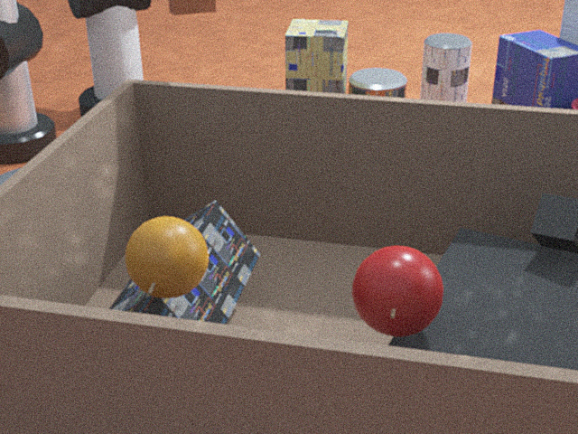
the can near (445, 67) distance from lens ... 1110mm
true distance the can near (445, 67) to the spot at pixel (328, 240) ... 371mm
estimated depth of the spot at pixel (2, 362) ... 514mm
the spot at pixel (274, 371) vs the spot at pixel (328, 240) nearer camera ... the spot at pixel (274, 371)
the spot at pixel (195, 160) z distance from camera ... 865mm
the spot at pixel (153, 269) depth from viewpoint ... 586mm
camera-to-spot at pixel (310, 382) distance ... 465mm
